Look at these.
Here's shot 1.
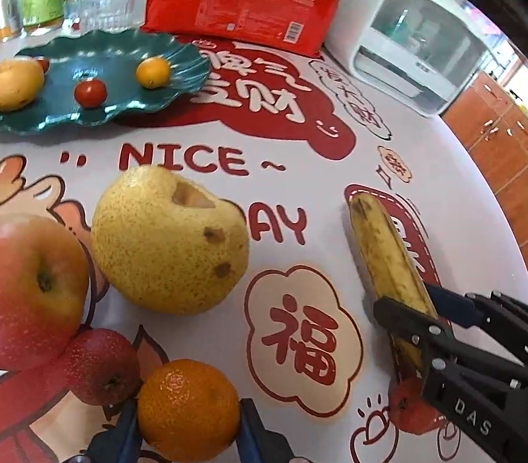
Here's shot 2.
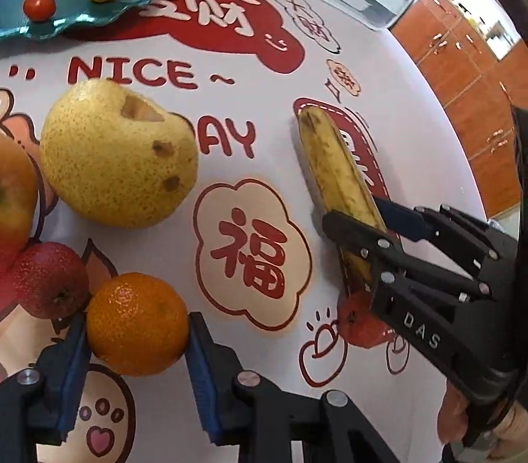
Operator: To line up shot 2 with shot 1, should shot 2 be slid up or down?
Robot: down
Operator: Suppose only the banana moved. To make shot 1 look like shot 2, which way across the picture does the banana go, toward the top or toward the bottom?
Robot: toward the top
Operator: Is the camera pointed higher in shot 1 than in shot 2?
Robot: yes
